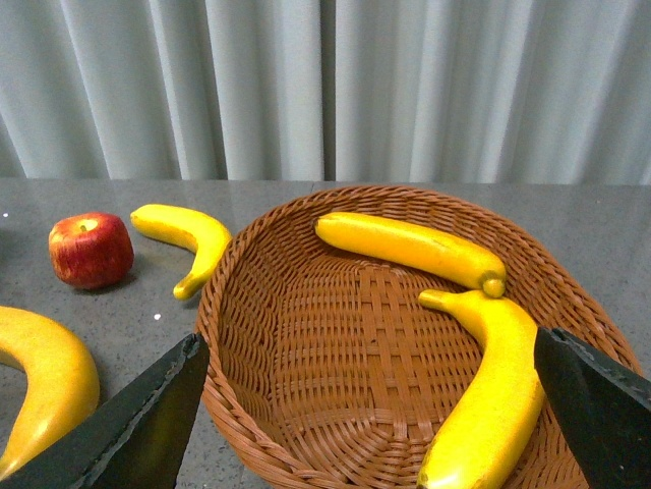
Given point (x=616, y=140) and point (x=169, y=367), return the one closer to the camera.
point (x=169, y=367)
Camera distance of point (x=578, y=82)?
roughly 57.5 centimeters
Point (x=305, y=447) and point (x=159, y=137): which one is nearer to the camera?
point (x=305, y=447)
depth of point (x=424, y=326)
roughly 32.8 centimeters
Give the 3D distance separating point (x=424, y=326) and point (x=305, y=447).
roughly 14.1 centimeters
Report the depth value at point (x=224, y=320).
roughly 27.0 centimeters
